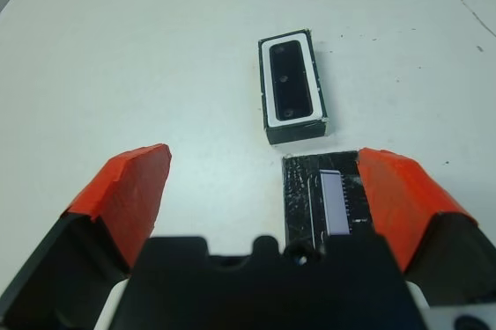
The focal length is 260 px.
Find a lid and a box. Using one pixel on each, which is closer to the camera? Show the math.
Lid: at (321, 198), depth ≈ 16.3 cm
Box: at (266, 89), depth ≈ 21.9 cm
Comparison: 16.3 < 21.9
Closer to the camera: lid
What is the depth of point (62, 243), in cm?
6.6
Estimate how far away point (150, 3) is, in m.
0.369
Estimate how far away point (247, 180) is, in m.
0.211
